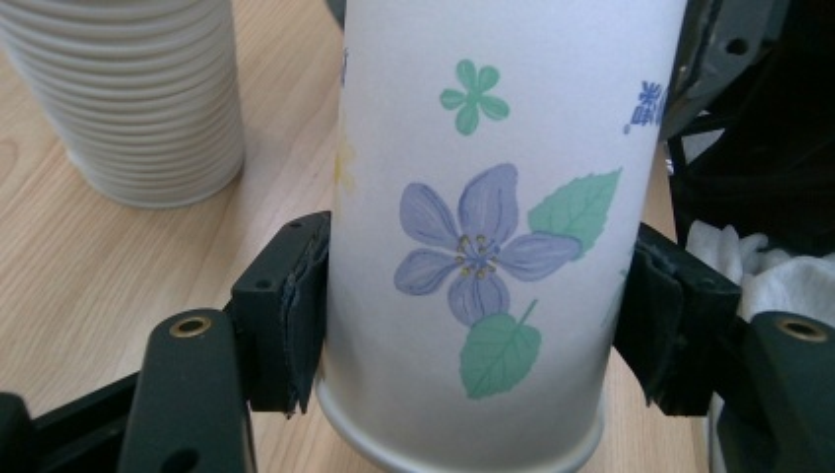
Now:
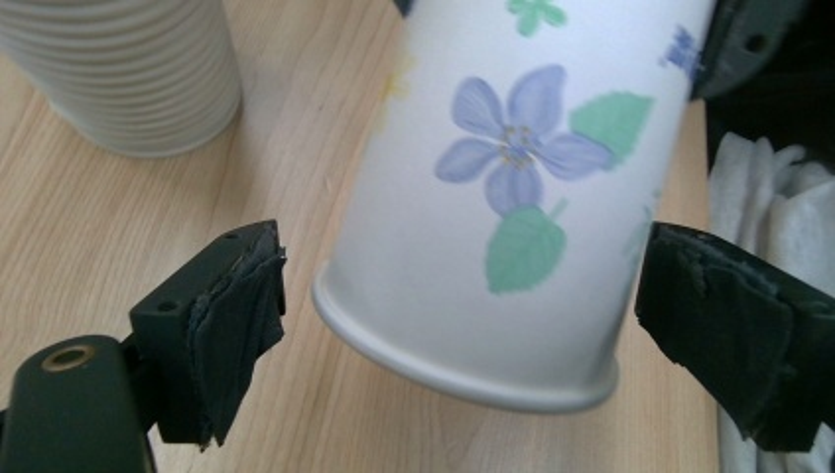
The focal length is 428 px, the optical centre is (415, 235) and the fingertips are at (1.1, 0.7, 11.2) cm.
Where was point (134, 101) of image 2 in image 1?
[141, 152]
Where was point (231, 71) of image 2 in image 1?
[236, 138]
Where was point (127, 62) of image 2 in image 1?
[143, 113]
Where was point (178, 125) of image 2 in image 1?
[181, 178]
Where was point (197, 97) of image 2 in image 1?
[203, 154]
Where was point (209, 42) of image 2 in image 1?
[219, 109]
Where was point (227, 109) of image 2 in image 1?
[229, 170]
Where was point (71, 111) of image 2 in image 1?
[84, 157]
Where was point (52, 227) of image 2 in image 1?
[43, 265]
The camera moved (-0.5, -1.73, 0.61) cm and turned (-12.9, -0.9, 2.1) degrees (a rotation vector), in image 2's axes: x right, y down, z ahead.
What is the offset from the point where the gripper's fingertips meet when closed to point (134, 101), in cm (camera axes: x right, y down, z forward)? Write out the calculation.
In image 1: (141, 152)
Lens distortion: small
Corrected for the turn = (141, 152) rotated by (12.9, 0.9, -2.1) degrees = (127, 58)
Shift in y = 58 - 101 = -43 px
Pixels from centre = 58 - 235 = -177 px
Depth = (focal length × move down - pixels from centre × move ahead) / shift = (428 × (-1.73) - (-177) × 0.61) / (-43) = (-740.44 - (-107.97)) / (-43) = -632.47 / (-43) = 14.7 cm
Right of the camera = (x - centre x) × depth / focal length = (134 - 415) × 14.7 / 428 = -9.7 cm
Down from the camera = (y - centre y) × depth / focal length = (101 - 235) × 14.7 / 428 = -4.6 cm
Offset = (right, down, depth) - fingertips = (-9.7, -4.6, 14.7) - (1.1, 0.7, 11.2) = (-10.8, -5.3, 3.5) cm
Between the fingers? no
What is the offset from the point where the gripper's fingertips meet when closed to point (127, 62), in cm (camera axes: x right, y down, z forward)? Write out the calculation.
In image 1: (143, 113)
Lens distortion: small
Corrected for the turn = (143, 113) rotated by (12.9, 0.9, -2.1) degrees = (121, 13)
Shift in y = 13 - 62 = -49 px
Pixels from centre = 13 - 235 = -222 px
Depth = (focal length × move down - pixels from centre × move ahead) / shift = (428 × (-1.73) - (-222) × 0.61) / (-49) = (-740.44 - (-135.42)) / (-49) = -605.02 / (-49) = 12.3 cm
Right of the camera ≈ -8.4 cm
Down from the camera ≈ -5.1 cm
Offset = (right, down, depth) - fingertips = (-8.4, -5.1, 12.3) - (1.1, 0.7, 11.2) = (-9.5, -5.8, 1.1) cm
Between the fingers? no
